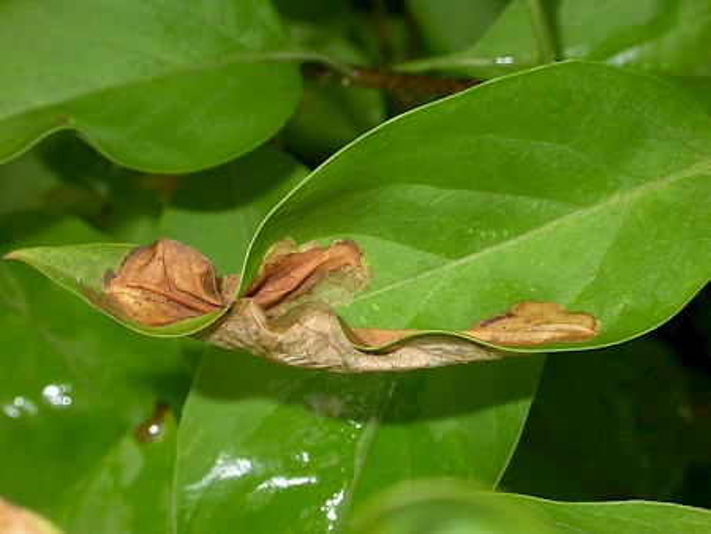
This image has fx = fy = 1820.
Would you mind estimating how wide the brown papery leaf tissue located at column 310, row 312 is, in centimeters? 1.1 cm
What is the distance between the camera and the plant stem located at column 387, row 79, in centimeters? 22.7 cm
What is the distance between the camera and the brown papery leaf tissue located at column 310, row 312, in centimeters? 16.8 cm
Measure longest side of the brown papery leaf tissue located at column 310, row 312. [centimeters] 4.6 cm
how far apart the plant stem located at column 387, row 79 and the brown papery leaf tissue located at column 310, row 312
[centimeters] 6.6 cm
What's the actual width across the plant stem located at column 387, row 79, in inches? 0.1 in
